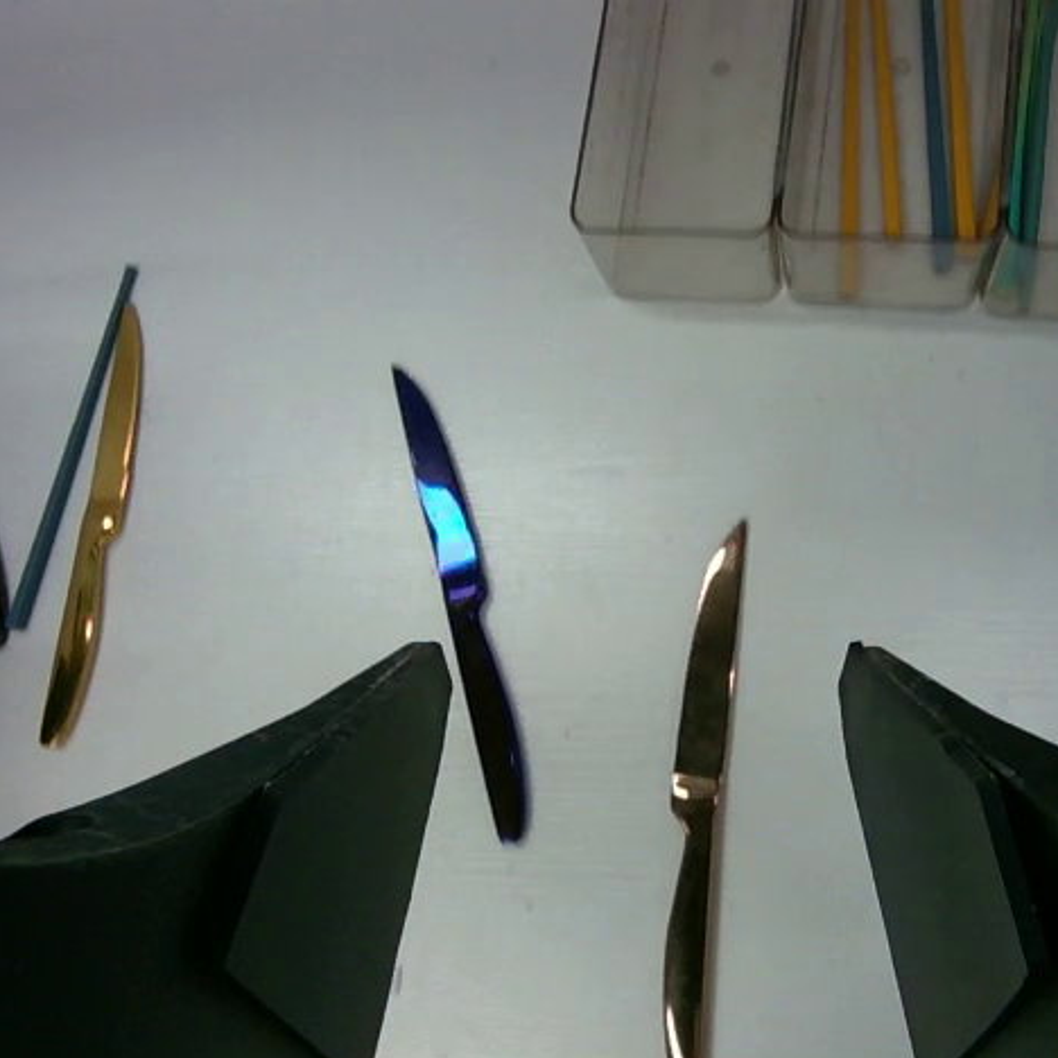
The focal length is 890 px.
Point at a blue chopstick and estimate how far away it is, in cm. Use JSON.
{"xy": [25, 597], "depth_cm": 42.1}
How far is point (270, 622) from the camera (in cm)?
39.7
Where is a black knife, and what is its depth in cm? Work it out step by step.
Pixel: (437, 484)
Opposite edges: (417, 385), (522, 834)
Span in the image = sqrt((522 - 417)^2 + (834 - 385)^2) = 461 px
True span ≈ 20.0 cm
Distance = focal length * true span / span in the image = 890 * 20.0 / 461 = 38.6 cm
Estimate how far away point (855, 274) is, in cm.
34.1
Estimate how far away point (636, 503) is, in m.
0.374
